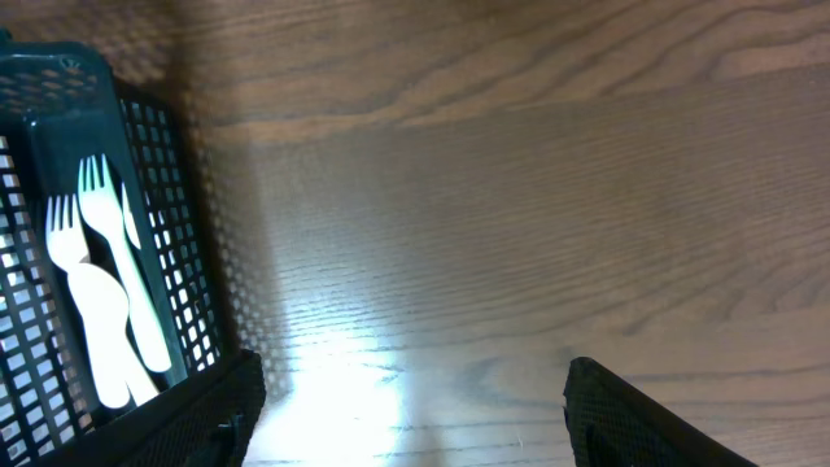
vertical offset, wrist-cam image, gripper line to the black basket located at (75, 116)
Reply in plain English.

In the gripper's frame, the black basket located at (75, 116) sits relative to its pointing line, up or down, at 2.5 cm up.

How far does the hand have to reach forward to get level with the white handle located at (145, 323)? Reply in plain English.

Ignoring sideways offset, the white handle located at (145, 323) is ahead of the fingertips along the tool axis by 17.1 cm.

Give me the side offset to the black basket located at (75, 116), measured from the fingertips. Reply in plain English.

The lateral shift required before the jaws line up with the black basket located at (75, 116) is 22.8 cm left.

Could you tell me how far to the left or right the white fork located at (101, 213) is from the fingers? Reply in plain English.

The lateral shift required before the jaws line up with the white fork located at (101, 213) is 21.1 cm left.

